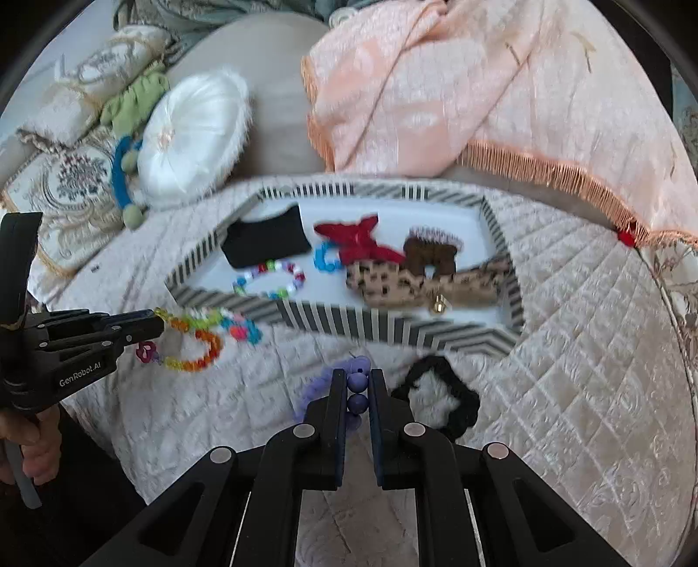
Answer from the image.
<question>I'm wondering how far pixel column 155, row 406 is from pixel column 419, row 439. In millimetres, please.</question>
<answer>217 mm</answer>
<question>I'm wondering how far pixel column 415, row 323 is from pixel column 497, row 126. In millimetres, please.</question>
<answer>385 mm</answer>
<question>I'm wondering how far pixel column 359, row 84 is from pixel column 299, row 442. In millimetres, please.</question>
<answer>530 mm</answer>
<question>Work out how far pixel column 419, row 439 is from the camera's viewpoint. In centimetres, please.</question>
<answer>7.0 cm</answer>
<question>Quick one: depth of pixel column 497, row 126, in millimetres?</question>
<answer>311 mm</answer>
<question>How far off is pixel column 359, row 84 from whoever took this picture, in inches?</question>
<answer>14.1 in</answer>
